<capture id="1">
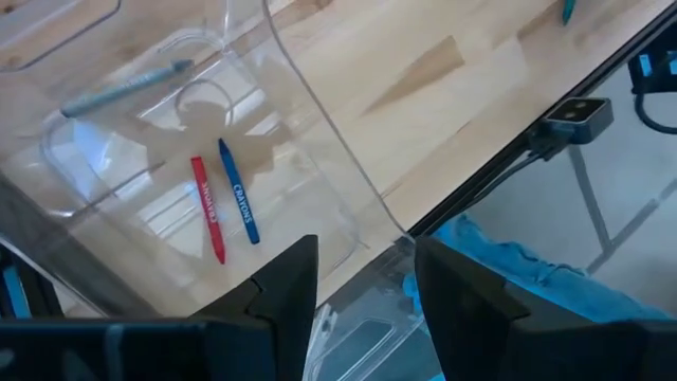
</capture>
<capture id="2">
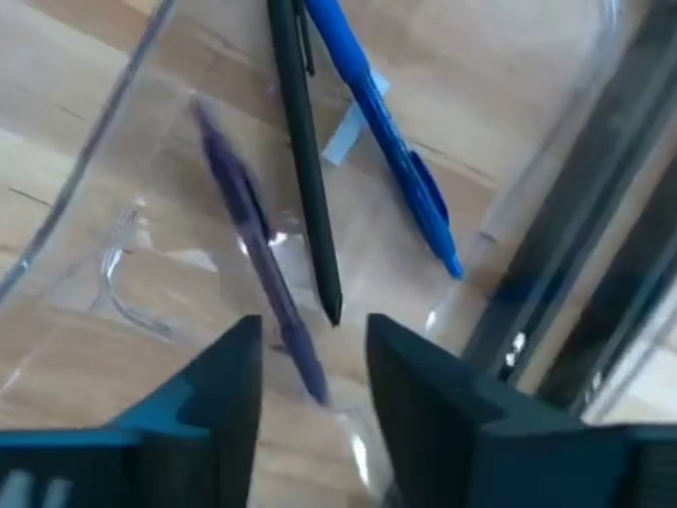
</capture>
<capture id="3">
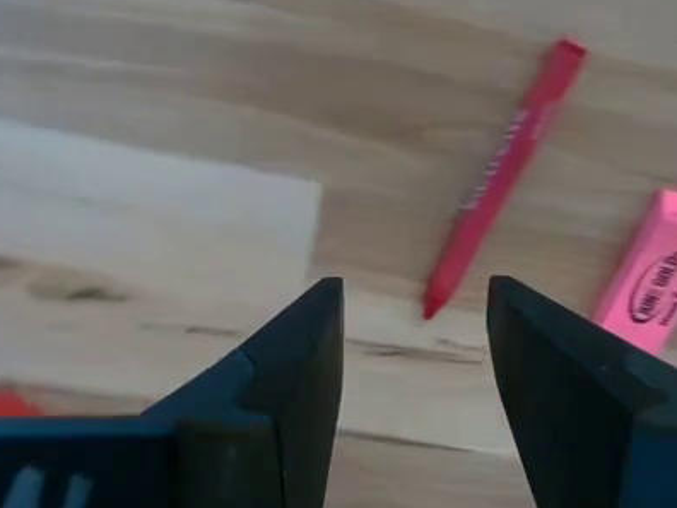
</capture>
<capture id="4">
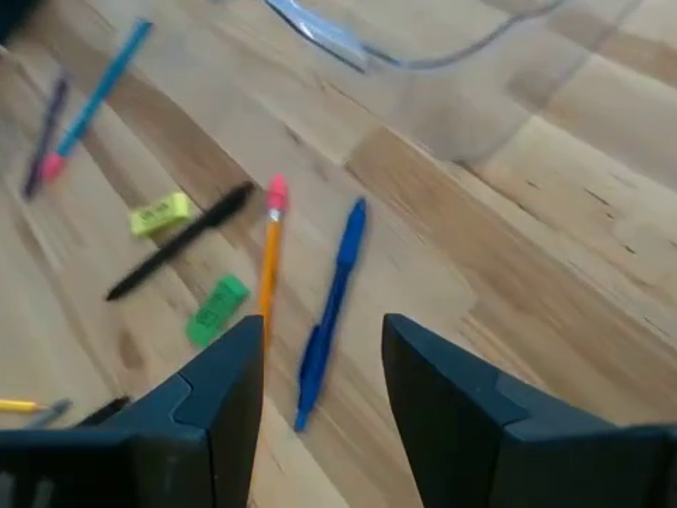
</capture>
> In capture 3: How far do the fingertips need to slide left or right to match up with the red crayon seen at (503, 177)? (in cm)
Estimate: 2.7 cm to the right.
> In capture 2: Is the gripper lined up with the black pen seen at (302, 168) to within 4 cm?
yes
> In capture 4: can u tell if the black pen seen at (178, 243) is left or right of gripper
Left, judging by the image.
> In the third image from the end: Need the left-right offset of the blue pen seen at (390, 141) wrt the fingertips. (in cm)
About 3.6 cm to the right.
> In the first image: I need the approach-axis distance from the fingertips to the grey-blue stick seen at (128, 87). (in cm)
15.4 cm.
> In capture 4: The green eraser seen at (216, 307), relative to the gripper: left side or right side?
My answer: left.
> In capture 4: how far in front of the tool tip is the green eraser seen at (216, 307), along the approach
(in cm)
Around 17.7 cm to go.
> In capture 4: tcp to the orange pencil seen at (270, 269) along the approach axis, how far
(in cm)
That'd be 17.7 cm.
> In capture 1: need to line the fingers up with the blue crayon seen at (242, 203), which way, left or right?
My answer: left.
